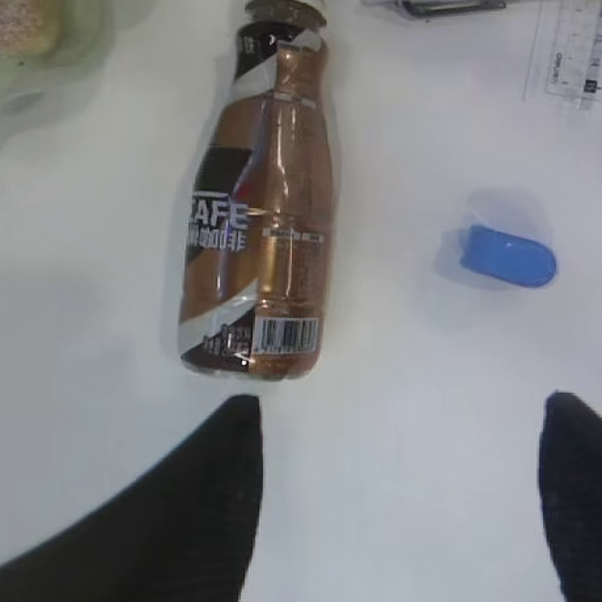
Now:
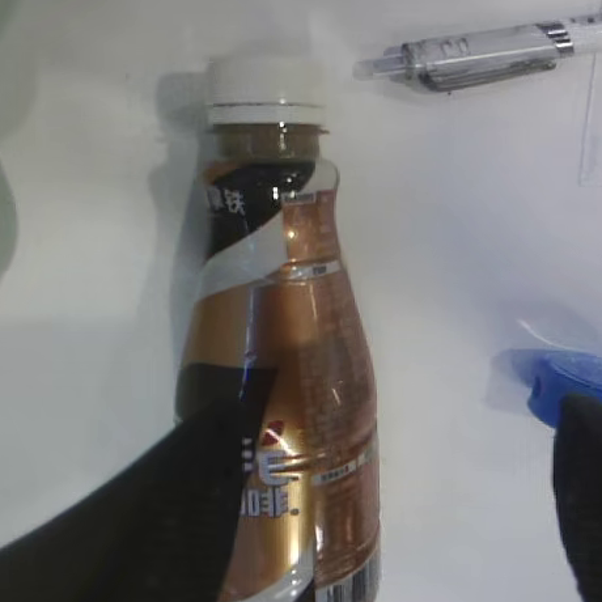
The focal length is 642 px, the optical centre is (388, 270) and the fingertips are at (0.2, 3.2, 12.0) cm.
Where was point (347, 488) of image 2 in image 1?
[290, 250]
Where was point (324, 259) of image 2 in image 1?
[303, 95]
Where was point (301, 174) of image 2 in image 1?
[296, 33]
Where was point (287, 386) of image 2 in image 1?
[259, 162]
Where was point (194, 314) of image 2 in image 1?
[218, 122]
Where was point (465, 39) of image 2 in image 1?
out of view
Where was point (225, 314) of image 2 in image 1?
[234, 116]
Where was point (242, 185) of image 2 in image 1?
[257, 34]
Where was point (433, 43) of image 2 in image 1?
out of view
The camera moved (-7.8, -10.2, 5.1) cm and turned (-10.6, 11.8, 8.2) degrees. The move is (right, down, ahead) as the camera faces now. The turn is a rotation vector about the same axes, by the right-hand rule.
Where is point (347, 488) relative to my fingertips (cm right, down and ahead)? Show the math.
Same point in image 1: (290, 250)
Lens distortion: small
Without the rotation = (290, 250) rotated by (10.6, -11.8, -8.2) degrees = (134, 150)
Parallax in y = 150 - 488 = -338 px
Pixels from centre = 150 - 270 = -120 px
Depth = (focal length * move down - pixels from centre * move ahead) / parallax = (642 * (-10.2) - (-120) * 5.1) / (-338) = (-6548.4 - (-612)) / (-338) = -5936.4 / (-338) = 17.6 cm
Right of the camera = (x - centre x) * depth / focal length = (347 - 388) * 17.6 / 642 = -1.1 cm
Down from the camera = (y - centre y) * depth / focal length = (488 - 270) * 17.6 / 642 = 6.0 cm
From the fingertips = (right, down, depth) - fingertips = (-1.1, 6.0, 17.6) - (0.2, 3.2, 12.0) = (-1.3, 2.8, 5.6) cm
Would closing now pinch that exact spot? no
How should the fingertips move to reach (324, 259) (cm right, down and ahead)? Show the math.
Same point in image 1: (303, 95)
Lens distortion: small
Without the rotation = (303, 95) rotated by (10.6, -11.8, -8.2) degrees = (114, -29)
Parallax in y = -29 - 259 = -288 px
Pixels from centre = -29 - 270 = -299 px
Depth = (focal length * move down - pixels from centre * move ahead) / parallax = (642 * (-10.2) - (-299) * 5.1) / (-288) = (-6548.4 - (-1524.9)) / (-288) = -5023.5 / (-288) = 17.4 cm
Right of the camera = (x - centre x) * depth / focal length = (324 - 388) * 17.4 / 642 = -1.7 cm
Down from the camera = (y - centre y) * depth / focal length = (259 - 270) * 17.4 / 642 = -0.3 cm
From the fingertips = (right, down, depth) - fingertips = (-1.7, -0.3, 17.4) - (0.2, 3.2, 12.0) = (-1.9, -3.5, 5.4) cm
Would closing now pinch that exact spot? no
